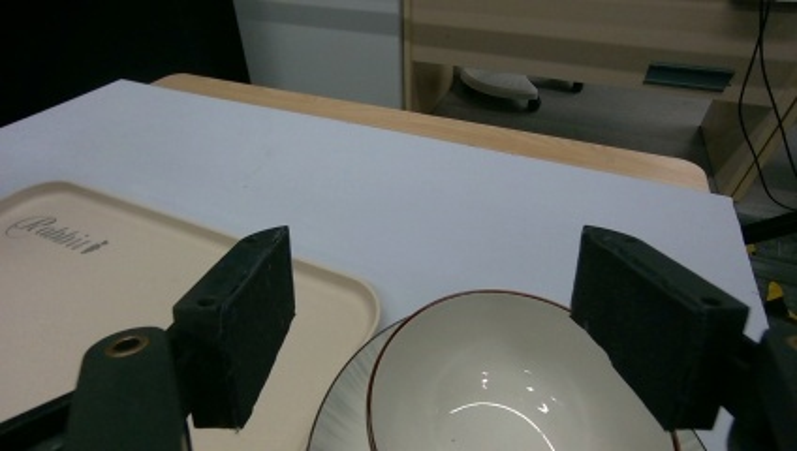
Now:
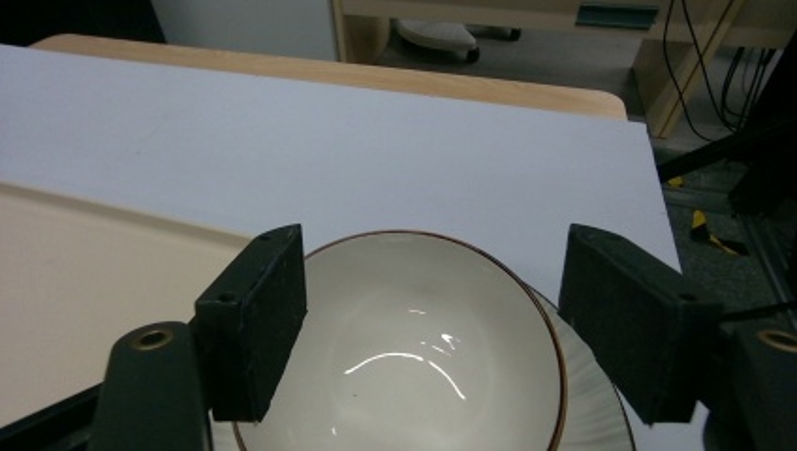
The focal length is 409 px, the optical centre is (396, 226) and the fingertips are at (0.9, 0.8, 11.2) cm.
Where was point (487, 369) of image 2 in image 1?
[584, 431]
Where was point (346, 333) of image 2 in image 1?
[446, 380]
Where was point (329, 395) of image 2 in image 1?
[429, 437]
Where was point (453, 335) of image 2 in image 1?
[548, 393]
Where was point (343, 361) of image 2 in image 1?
[442, 406]
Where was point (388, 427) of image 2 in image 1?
out of view
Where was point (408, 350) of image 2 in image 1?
[503, 402]
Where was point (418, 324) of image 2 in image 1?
[512, 378]
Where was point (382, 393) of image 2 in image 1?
[478, 441]
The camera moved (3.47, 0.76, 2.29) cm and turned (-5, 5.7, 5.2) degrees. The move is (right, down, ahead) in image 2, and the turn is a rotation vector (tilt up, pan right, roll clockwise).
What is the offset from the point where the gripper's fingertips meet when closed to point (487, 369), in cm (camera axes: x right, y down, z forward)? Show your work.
Match in image 1: (584, 431)
Lens distortion: small
Without the rotation = (584, 431) rotated by (5, -5.7, -5.2) degrees = (546, 367)
Shift in x = 546 - 487 = 59 px
Pixels from centre = 546 - 396 = 150 px
Depth = (focal length × move right - pixels from centre × move ahead) / shift = (409 × 3.47 - 150 × 2.29) / 59 = (1419.23 - 343.5) / 59 = 1075.73 / 59 = 18.2 cm
Right of the camera = (x - centre x) × depth / focal length = (487 - 396) × 18.2 / 409 = 4.0 cm
Down from the camera = (y - centre y) × depth / focal length = (369 - 226) × 18.2 / 409 = 6.4 cm
From the fingertips = (right, down, depth) - fingertips = (4.0, 6.4, 18.2) - (0.9, 0.8, 11.2) = (3.1, 5.6, 7.0) cm
Is that point where the fingertips would close? no
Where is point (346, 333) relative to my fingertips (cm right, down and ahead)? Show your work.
Match in image 1: (446, 380)
Lens distortion: small
Without the rotation = (446, 380) rotated by (5, -5.7, -5.2) degrees = (416, 336)
Shift in x = 416 - 346 = 70 px
Pixels from centre = 416 - 396 = 20 px
Depth = (focal length × move right - pixels from centre × move ahead) / shift = (409 × 3.47 - 20 × 2.29) / 70 = (1419.23 - 45.8) / 70 = 1373.43 / 70 = 19.6 cm
Right of the camera = (x - centre x) × depth / focal length = (346 - 396) × 19.6 / 409 = -2.4 cm
Down from the camera = (y - centre y) × depth / focal length = (333 - 226) × 19.6 / 409 = 5.1 cm
From the fingertips = (right, down, depth) - fingertips = (-2.4, 5.1, 19.6) - (0.9, 0.8, 11.2) = (-3.3, 4.3, 8.4) cm
Is that point where the fingertips would close? no
